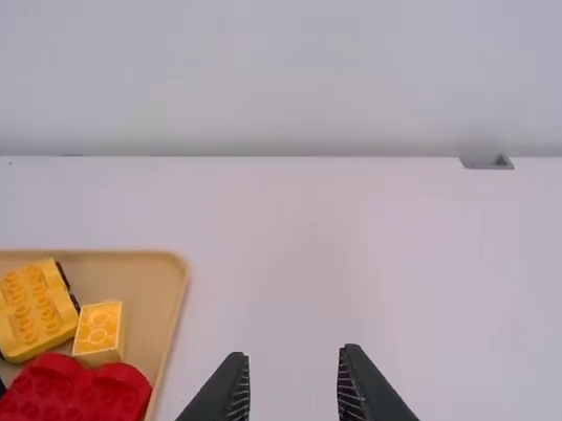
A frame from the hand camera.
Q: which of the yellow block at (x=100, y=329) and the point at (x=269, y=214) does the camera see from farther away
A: The point at (x=269, y=214).
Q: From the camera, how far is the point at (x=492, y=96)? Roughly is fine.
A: 21 inches.
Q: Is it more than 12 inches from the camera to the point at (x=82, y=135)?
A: Yes.
